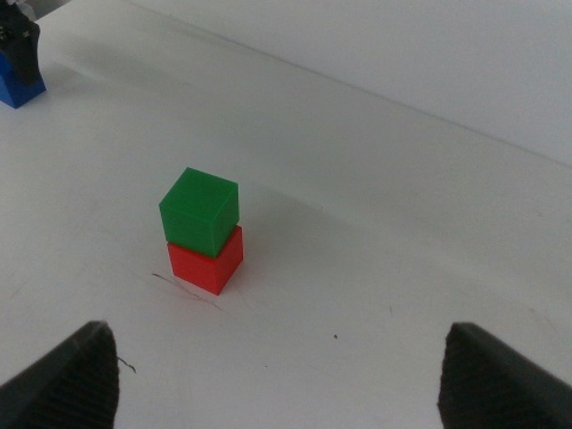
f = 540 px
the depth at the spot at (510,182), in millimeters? 634 mm
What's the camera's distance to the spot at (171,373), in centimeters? 46 cm
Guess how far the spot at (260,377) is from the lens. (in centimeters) 46 cm
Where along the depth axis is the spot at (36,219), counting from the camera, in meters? 0.56 m
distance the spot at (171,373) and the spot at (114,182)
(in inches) 9 in
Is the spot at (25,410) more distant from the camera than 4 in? no
